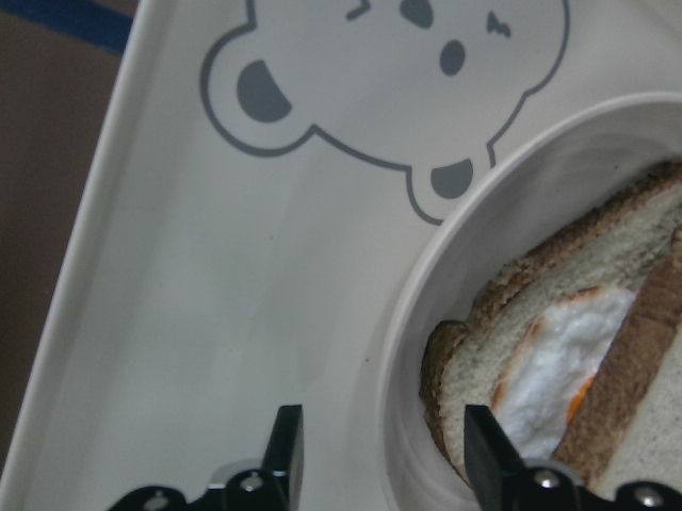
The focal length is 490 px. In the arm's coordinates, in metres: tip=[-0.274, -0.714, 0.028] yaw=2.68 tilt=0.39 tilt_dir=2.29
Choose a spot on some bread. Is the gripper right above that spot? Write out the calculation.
Bread: at (612, 247)
Where the gripper would land: (353, 396)
Error right in the image ~ 0.094 m
Error up in the image ~ 0.052 m
Image right, in the arm's axes = (cos(yaw), sin(yaw)) = (cos(2.68), sin(2.68)) = (-0.895, 0.445)
Image up, in the arm's axes = (-sin(yaw), cos(yaw)) = (-0.445, -0.895)
Move = error right * image right + error up * image up = 0.094 * (-0.895, 0.445) + 0.052 * (-0.445, -0.895) = (-0.107, -0.005) m
Goal = tip + move = (-0.274, -0.714) + (-0.107, -0.005) = (-0.381, -0.719) m
Length of the move = sqrt((-0.107)**2 + (-0.005)**2) = 0.107 m
Lined up (within 0.02 m)? 0.107 >= 0.02, so no
